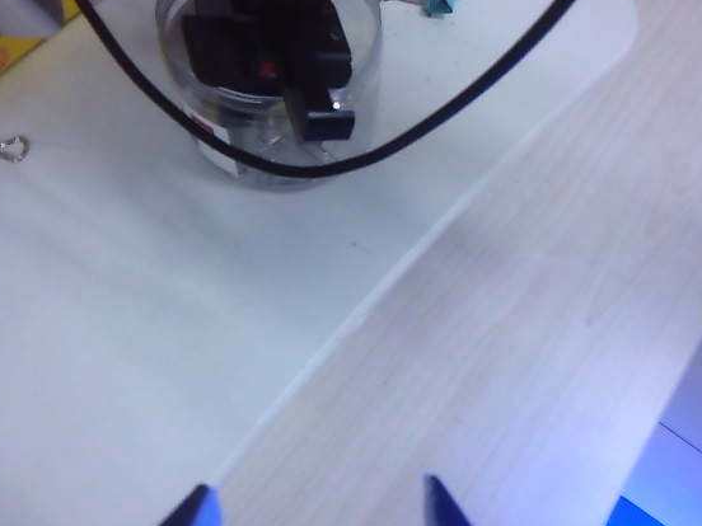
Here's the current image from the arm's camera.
- distant one of pixel column 635, row 384, pixel column 167, row 451: Pixel column 635, row 384
- pixel column 618, row 56 distance from viewpoint: 338 mm
- pixel column 505, row 226 distance from lens: 355 mm
- range to pixel column 20, row 404: 245 mm
